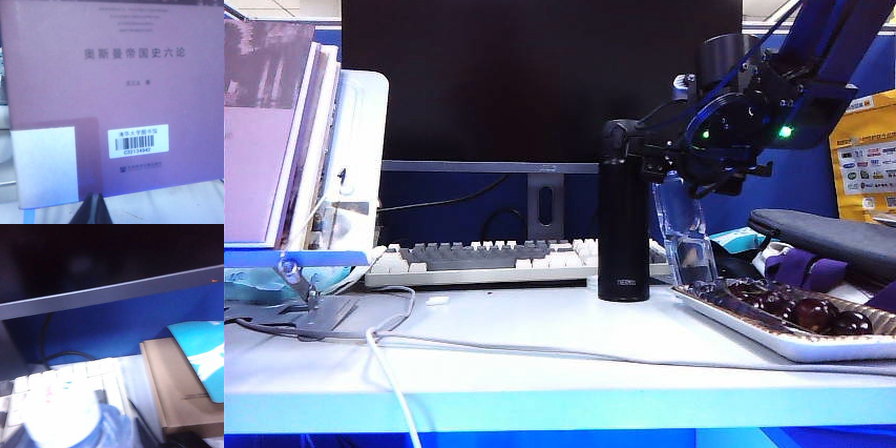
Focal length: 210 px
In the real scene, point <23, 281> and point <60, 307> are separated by 3.8 cm, point to point.
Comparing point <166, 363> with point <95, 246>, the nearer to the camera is point <95, 246>.
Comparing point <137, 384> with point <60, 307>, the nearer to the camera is point <60, 307>.
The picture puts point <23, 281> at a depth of 18.2 cm.
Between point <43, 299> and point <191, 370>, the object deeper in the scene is point <191, 370>.
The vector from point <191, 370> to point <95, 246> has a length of 22.8 cm.
